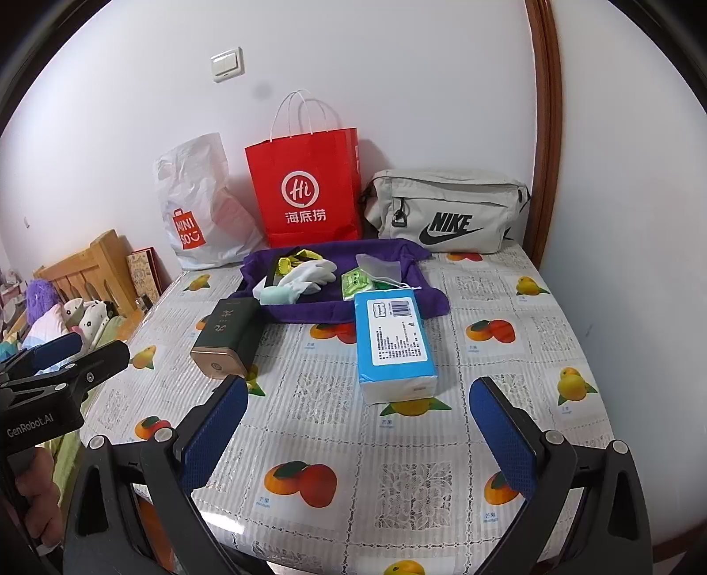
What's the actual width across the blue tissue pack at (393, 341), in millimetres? 87 millimetres
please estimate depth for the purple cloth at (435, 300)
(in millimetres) 435 millimetres
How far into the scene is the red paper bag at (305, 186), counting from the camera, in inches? 21.1 inches
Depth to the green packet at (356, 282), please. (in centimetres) 45.8 centimetres
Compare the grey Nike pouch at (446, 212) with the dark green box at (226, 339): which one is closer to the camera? The dark green box
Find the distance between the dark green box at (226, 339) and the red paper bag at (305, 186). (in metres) 0.361 metres
